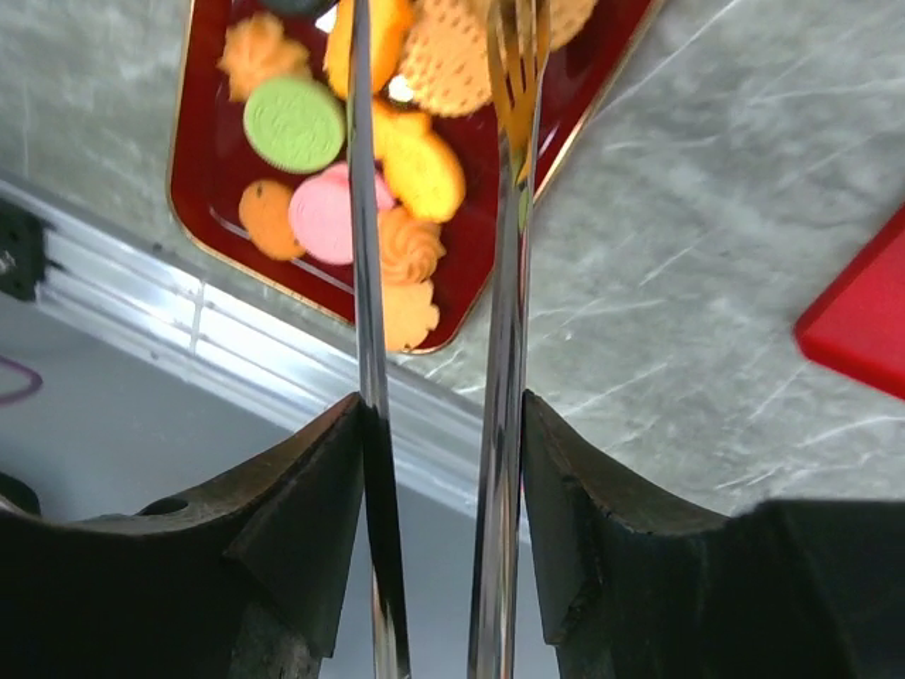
(1) Which direction should the orange flower cookie located at x=259, y=55 be nudged, right or left, to bring it sideways toward the round golden cookie located at x=444, y=53 in the picture?
Solution: right
(2) To swap the orange flower cookie located at x=259, y=55 and the round golden cookie located at x=444, y=53, which way should someone at the camera slide the round golden cookie located at x=444, y=53, right or left?
Solution: left
